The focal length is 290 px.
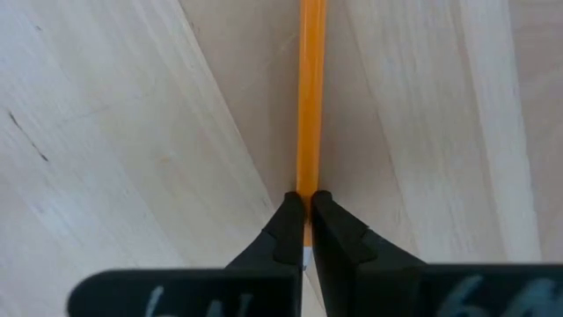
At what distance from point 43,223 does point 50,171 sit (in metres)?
0.026

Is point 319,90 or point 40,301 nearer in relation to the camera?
point 319,90

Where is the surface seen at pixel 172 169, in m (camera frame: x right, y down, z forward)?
(-0.042, 0.004, 0.108)

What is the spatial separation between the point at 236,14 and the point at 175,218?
0.080 meters

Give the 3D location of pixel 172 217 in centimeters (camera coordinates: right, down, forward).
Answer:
(-4.5, 2.4, 11.5)

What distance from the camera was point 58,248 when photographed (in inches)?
4.83

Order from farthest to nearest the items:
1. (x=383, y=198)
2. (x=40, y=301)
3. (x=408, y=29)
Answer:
(x=40, y=301) > (x=383, y=198) > (x=408, y=29)

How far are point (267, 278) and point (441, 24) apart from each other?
93 mm

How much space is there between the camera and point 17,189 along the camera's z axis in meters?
0.113

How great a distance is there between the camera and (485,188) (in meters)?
0.107

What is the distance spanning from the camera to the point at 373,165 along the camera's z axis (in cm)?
10.5

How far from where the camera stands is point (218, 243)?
0.119 metres

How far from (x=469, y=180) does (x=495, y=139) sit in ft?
0.057

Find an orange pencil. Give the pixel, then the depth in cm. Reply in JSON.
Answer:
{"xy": [310, 97], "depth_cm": 9.4}

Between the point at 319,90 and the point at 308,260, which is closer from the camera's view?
the point at 319,90

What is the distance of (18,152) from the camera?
107 millimetres

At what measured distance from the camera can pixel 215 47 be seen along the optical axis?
0.303 feet

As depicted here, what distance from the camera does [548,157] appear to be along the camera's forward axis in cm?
10.2
